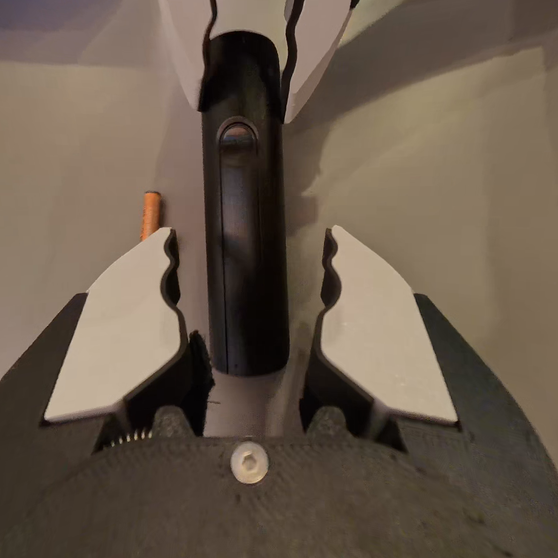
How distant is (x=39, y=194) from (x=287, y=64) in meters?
0.182

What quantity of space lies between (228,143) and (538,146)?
0.692 feet

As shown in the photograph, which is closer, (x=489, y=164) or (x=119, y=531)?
(x=119, y=531)

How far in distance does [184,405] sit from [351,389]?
0.130m

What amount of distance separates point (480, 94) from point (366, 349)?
242mm

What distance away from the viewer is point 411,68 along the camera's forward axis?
8.90 inches

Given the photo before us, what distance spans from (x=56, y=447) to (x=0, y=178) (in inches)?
9.13

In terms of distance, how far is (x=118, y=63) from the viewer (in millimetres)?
215

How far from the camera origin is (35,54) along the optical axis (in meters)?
0.213

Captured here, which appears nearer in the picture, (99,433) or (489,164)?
(99,433)

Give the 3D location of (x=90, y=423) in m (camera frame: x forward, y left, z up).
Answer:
(0.057, 0.037, -0.027)

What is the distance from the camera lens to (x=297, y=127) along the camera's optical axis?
0.211 metres

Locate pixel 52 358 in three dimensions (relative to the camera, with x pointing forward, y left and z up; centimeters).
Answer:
(6.7, 5.3, -1.8)

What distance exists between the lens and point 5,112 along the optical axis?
0.200 meters

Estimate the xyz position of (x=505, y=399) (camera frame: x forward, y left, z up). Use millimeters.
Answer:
(70, -45, -24)

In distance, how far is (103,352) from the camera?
0.069 metres

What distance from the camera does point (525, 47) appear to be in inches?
9.21

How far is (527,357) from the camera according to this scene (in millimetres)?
186

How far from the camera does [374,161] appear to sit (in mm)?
208

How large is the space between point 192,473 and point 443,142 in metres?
0.241
